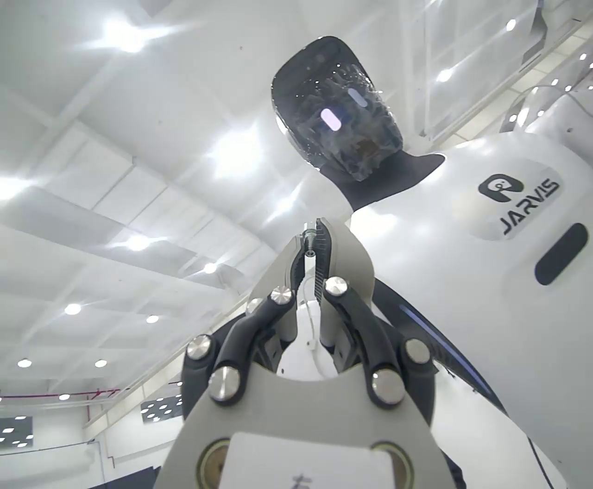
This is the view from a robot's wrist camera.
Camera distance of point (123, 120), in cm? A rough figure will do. 304
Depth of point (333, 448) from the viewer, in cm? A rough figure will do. 5
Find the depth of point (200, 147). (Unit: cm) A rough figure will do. 361
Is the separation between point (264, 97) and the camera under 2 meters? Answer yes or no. No.
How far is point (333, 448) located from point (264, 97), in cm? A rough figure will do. 402
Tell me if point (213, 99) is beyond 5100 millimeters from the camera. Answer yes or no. No.
